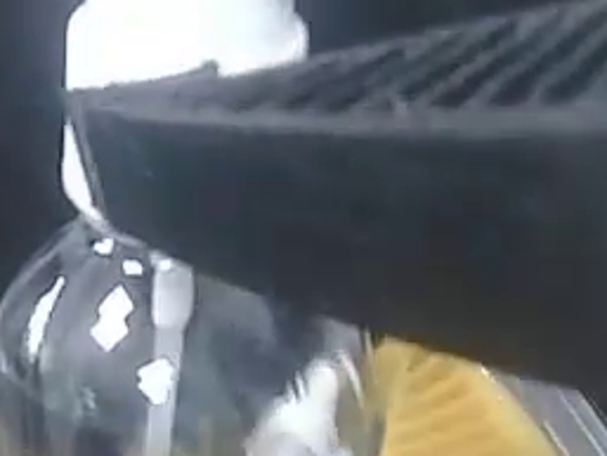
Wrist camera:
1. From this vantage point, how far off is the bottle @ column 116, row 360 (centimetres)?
About 11 cm.
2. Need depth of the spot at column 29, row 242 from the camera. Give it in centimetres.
About 38 cm.
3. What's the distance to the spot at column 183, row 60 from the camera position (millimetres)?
About 109 mm.
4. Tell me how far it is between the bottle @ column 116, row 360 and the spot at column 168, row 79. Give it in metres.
About 0.03 m.
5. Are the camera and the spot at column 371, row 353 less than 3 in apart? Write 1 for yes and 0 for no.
0
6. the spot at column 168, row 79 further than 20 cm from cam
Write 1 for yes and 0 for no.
0
